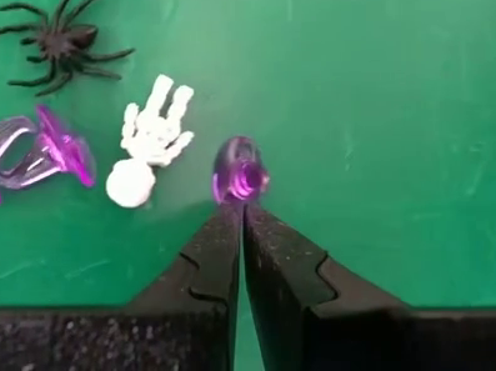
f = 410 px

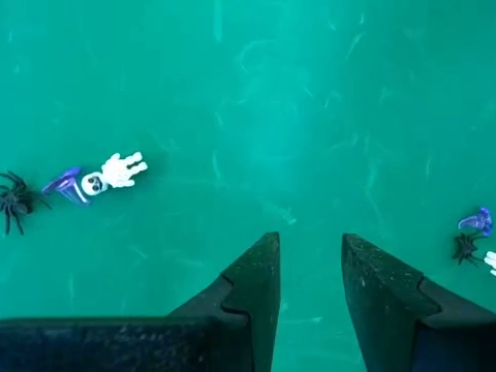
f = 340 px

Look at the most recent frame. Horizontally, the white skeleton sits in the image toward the left.
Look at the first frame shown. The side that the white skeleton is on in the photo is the left.
